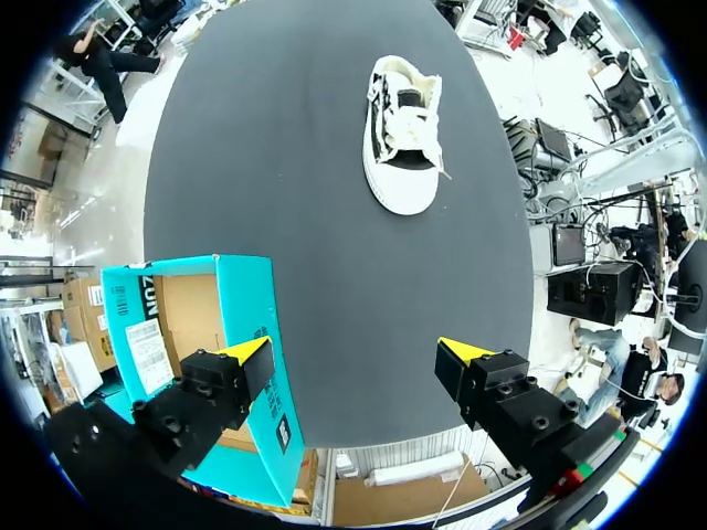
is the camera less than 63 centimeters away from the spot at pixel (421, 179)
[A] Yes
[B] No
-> [A] Yes
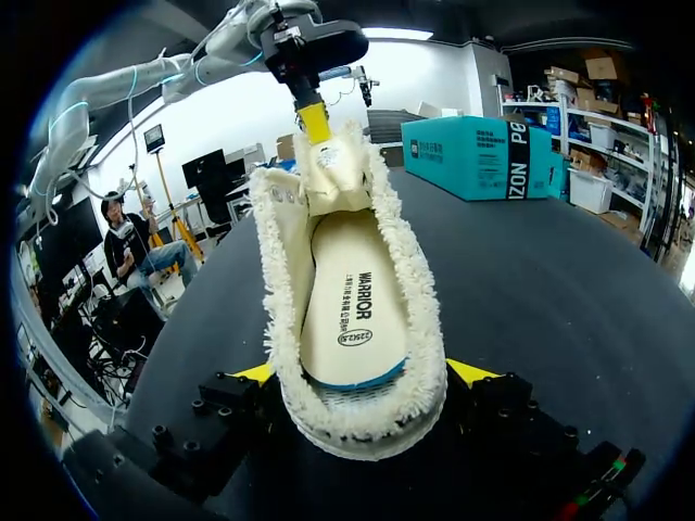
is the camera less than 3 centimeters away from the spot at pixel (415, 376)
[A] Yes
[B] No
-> [B] No
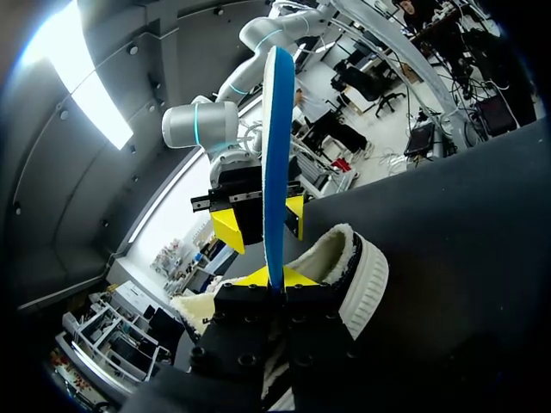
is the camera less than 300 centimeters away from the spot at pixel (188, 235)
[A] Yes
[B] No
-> [B] No
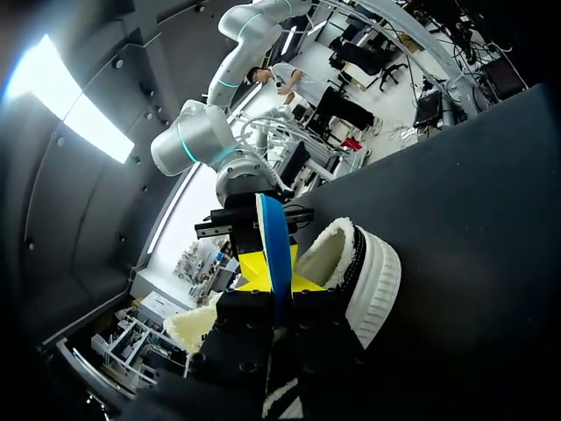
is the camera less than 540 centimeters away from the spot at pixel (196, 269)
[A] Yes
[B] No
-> [A] Yes
